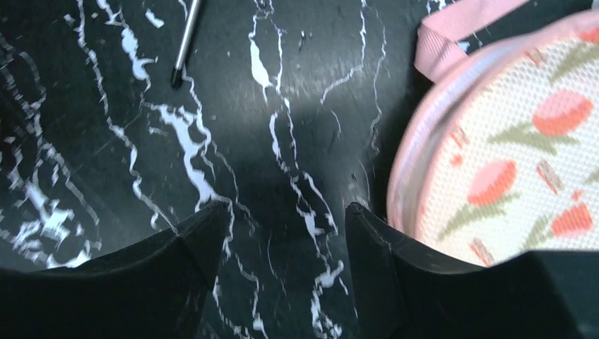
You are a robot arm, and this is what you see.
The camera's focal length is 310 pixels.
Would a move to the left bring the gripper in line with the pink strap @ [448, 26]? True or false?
false
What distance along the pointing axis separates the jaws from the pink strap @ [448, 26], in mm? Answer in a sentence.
Projected onto the approach axis, the distance from the fingertips to the pink strap @ [448, 26] comes to 91 mm.
